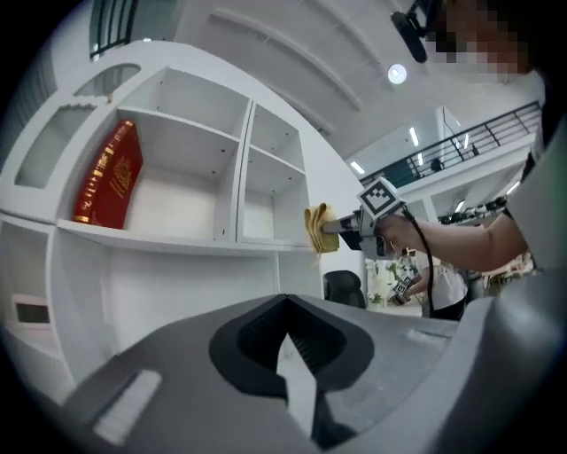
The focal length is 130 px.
**Question:** What margin of depth does the surface at (216, 270) have over the shelf seen at (177, 242)? Roughly is fine.
**Answer:** Roughly 25 centimetres.

**Question:** Compared with the cloth seen at (319, 229), is the surface at (359, 160) closer to the camera? (Y/N)
**Answer:** N

**Question:** In terms of depth, which comes first from the camera: the surface at (316, 175) or the surface at (173, 170)?
**Answer:** Going with the surface at (173, 170).

**Question:** So which is further, the surface at (225, 108) or the surface at (342, 186)?
**Answer:** The surface at (342, 186) is the more distant one.

**Question:** The cloth seen at (319, 229) is how far from the surface at (174, 150)? Roughly is fine.
**Answer:** About 52 centimetres apart.

**Question:** How far does the surface at (174, 150) lie from the point of view of this shot? Roughly is fine.
**Answer:** I'd estimate 33 centimetres.

**Question:** dist the surface at (173, 170) to the surface at (316, 175)? Roughly is fine.
**Answer:** Around 98 centimetres, point to point.

**Question:** Can you estimate how far the shelf seen at (177, 242) is from the surface at (359, 160)? Roughly is fine.
**Answer:** About 482 centimetres, straight-line.

